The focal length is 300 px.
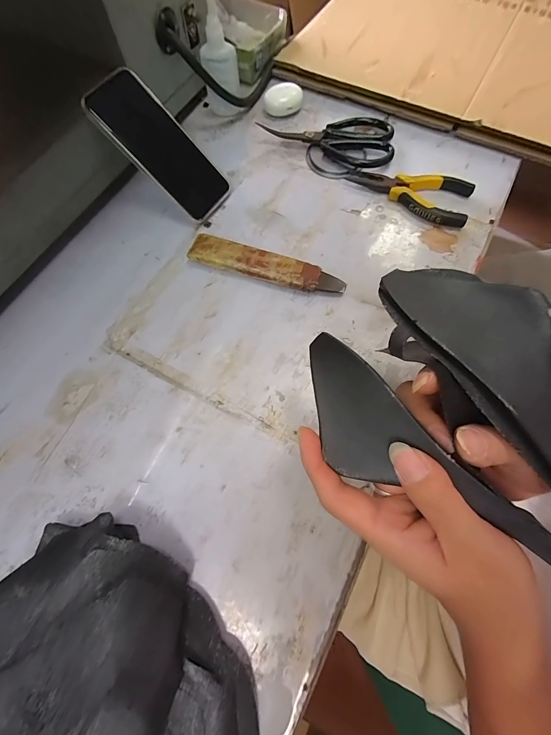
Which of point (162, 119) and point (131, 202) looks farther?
point (131, 202)

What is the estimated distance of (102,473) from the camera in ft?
0.962

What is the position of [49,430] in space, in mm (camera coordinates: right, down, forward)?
(-231, 64, 308)

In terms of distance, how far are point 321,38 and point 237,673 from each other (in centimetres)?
81.6

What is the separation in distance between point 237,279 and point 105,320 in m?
0.161

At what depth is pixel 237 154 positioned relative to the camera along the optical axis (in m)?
0.434

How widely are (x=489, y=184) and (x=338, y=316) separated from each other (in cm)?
28.7

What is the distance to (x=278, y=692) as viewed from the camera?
9.30 inches

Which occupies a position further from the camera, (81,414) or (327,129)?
(327,129)

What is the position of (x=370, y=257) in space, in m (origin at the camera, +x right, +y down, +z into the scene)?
(0.117, -0.135, 0.370)

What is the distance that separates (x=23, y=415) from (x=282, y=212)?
37.9 centimetres

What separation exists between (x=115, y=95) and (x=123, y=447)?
0.386 m

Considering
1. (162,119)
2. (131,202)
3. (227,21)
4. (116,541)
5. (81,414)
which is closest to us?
(116,541)

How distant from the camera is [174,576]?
247 mm

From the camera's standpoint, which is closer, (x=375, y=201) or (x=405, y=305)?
(x=405, y=305)

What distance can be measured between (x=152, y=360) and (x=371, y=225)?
1.040ft

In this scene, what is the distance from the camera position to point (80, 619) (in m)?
0.210

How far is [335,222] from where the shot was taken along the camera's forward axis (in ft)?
1.272

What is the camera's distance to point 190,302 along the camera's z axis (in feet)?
1.174

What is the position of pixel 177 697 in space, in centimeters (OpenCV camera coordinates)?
(-7.2, 24.4, 22.3)

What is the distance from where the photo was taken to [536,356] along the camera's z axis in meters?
0.174

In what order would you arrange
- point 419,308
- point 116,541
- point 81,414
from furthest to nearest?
point 81,414, point 116,541, point 419,308

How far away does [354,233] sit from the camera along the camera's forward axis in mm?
383
